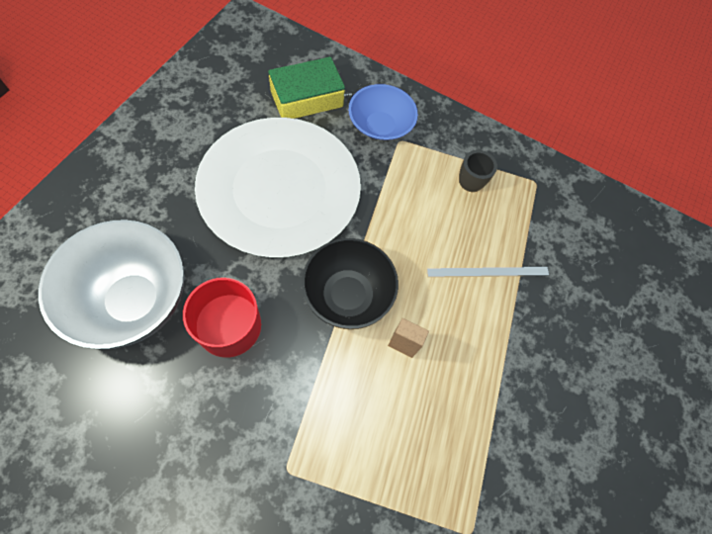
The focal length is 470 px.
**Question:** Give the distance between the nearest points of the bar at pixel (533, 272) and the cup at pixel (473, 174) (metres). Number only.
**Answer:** 0.115

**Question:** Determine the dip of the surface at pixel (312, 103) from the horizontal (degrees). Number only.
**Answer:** 89

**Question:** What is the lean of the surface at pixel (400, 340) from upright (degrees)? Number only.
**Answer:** 1

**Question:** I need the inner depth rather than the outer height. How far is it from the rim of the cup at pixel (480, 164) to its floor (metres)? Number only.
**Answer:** 0.039

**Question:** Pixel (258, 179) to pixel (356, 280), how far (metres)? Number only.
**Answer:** 0.198

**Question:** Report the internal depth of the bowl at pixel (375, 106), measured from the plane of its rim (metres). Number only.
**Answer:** 0.026

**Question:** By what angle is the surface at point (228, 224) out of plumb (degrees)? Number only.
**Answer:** 78

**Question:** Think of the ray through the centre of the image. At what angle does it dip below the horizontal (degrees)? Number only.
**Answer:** 67

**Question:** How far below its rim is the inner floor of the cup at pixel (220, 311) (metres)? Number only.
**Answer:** 0.050

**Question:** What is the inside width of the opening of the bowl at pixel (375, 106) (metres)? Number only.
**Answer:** 0.093

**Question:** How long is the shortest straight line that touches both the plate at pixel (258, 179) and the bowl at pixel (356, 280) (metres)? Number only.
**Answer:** 0.019

